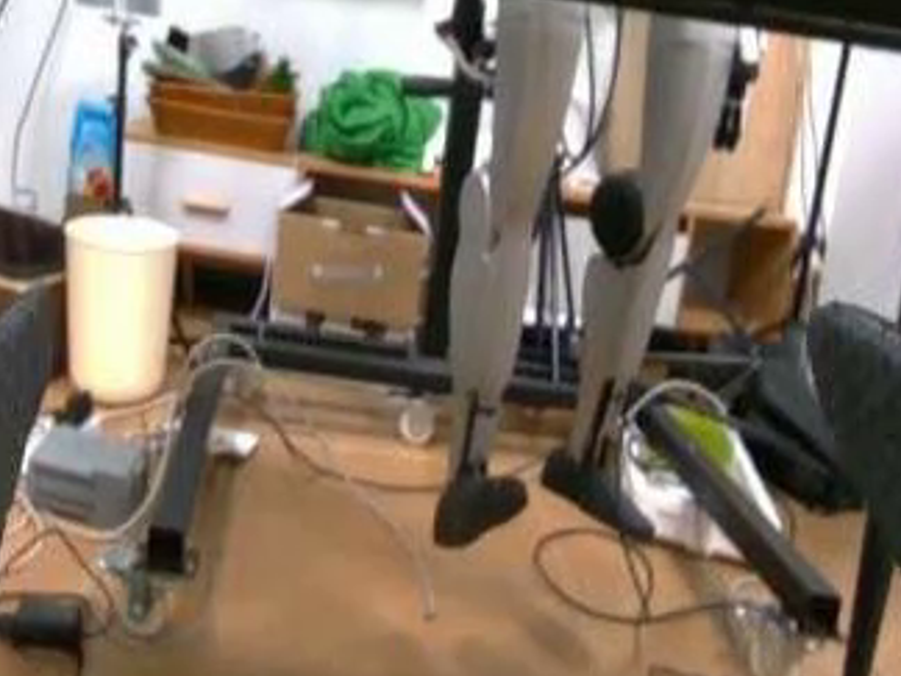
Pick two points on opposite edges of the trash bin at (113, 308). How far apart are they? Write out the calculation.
True size ≈ 21.5 cm
Edges: (70, 308), (171, 308)
Size in the image = 171 − 70 = 101 px
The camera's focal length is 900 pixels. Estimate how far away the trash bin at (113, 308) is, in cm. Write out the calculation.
Distance = focal length × true size / size in the image = 900 × 21.5 / 101 = 191.6 cm
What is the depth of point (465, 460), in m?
1.271
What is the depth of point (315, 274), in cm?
224.5
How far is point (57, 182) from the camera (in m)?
2.724
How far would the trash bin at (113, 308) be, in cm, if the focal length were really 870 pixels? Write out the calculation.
Distance = focal length × true size / size in the image = 870 × 21.5 / 101 = 185.2 cm
